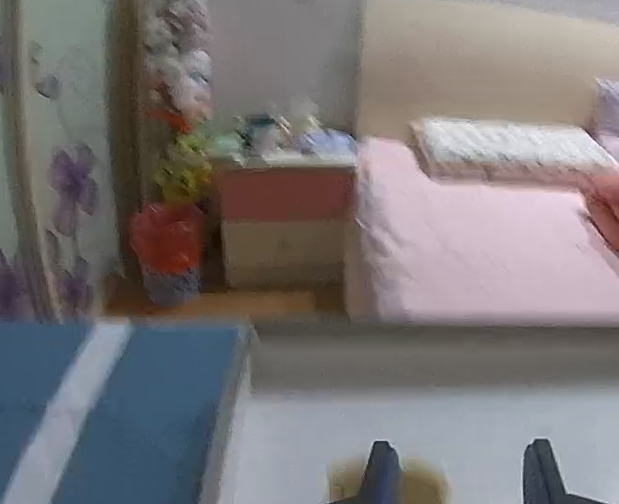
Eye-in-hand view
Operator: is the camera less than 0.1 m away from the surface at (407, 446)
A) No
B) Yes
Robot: A
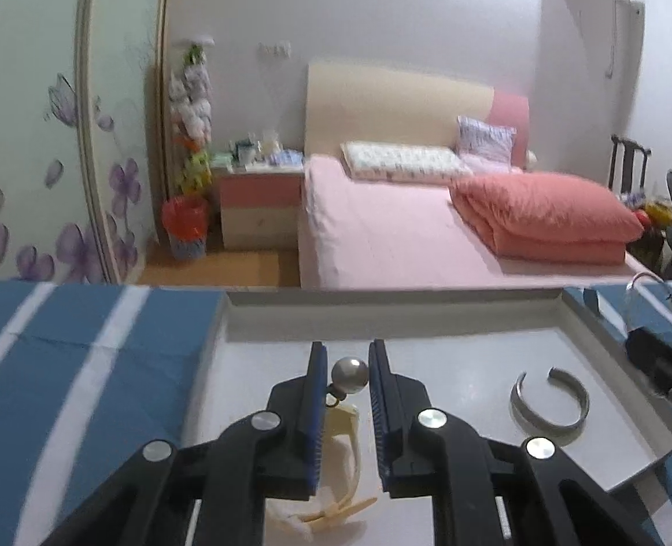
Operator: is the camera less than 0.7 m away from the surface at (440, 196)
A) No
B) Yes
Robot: A
